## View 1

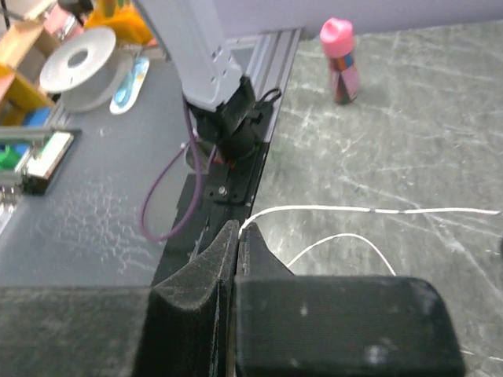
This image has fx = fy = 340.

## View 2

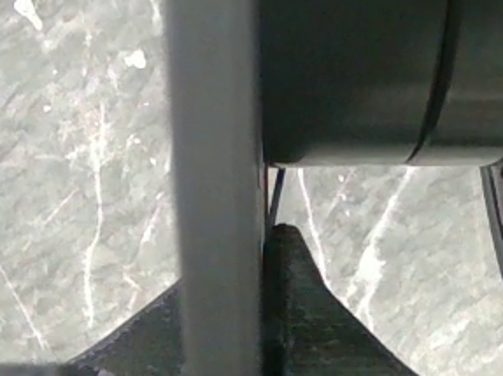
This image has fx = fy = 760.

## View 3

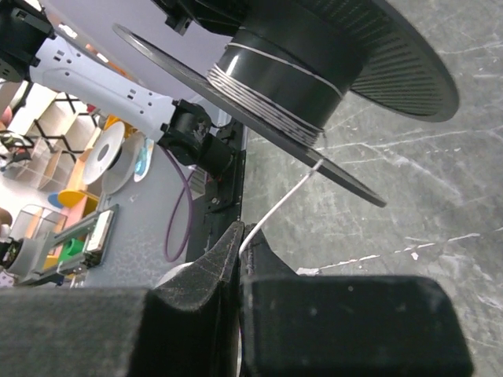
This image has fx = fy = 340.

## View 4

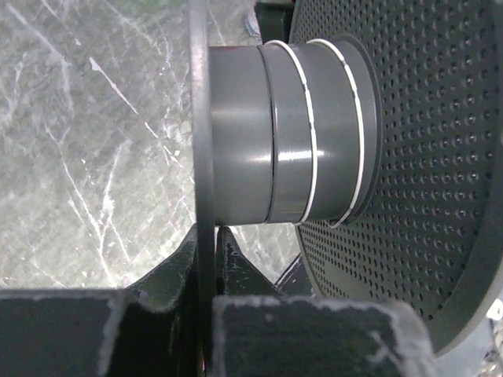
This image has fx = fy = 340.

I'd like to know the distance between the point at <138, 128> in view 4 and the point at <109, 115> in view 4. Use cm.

4.2 cm

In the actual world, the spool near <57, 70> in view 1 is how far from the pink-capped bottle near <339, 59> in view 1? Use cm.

64.3 cm

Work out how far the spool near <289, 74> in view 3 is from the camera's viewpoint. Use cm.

15.6 cm

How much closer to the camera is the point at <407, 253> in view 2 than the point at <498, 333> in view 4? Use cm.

28.8 cm

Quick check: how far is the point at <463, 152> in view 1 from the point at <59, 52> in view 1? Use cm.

86.2 cm

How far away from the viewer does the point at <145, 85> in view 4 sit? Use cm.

48.7 cm

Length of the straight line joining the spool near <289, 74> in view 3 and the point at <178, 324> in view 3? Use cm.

13.4 cm

